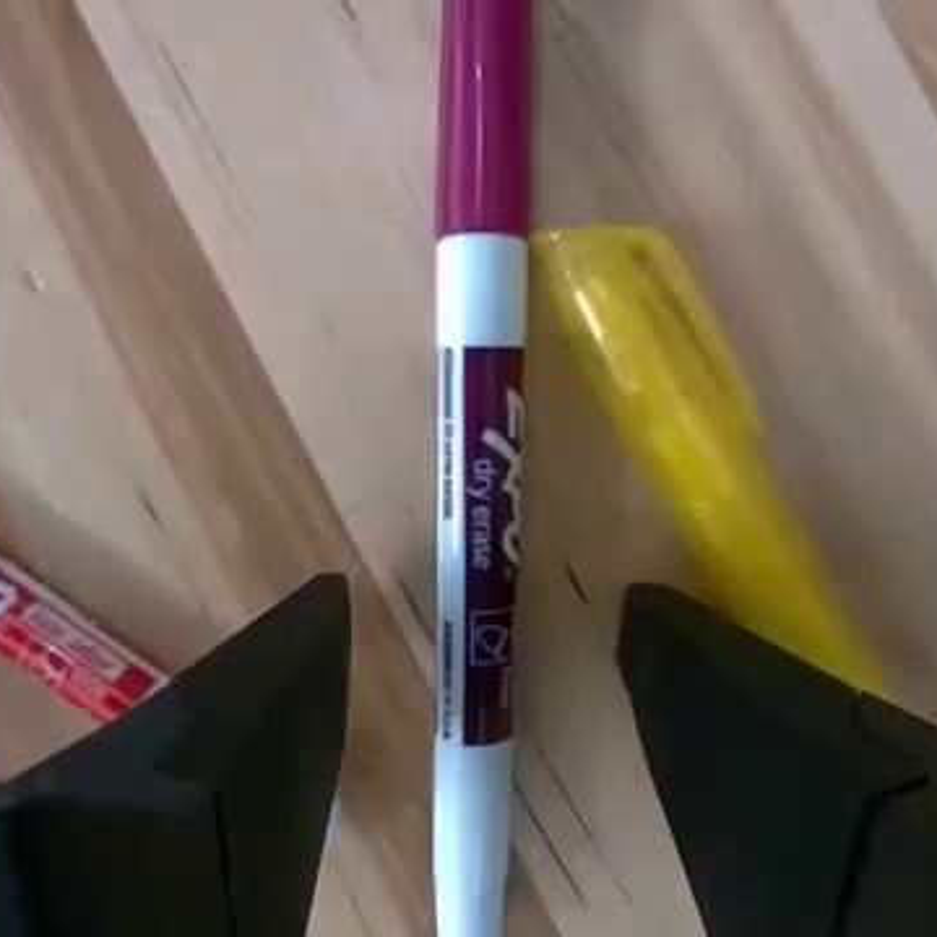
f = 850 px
Prompt: lateral delta fingertips to the yellow marker at (x=685, y=441)
[centimetres] A rough figure will do. Spell it out.
Response: right: two centimetres

Prompt: Find the depth of the purple marker at (x=472, y=441). [centimetres] A rough figure will do. Spell it out.
Response: ten centimetres

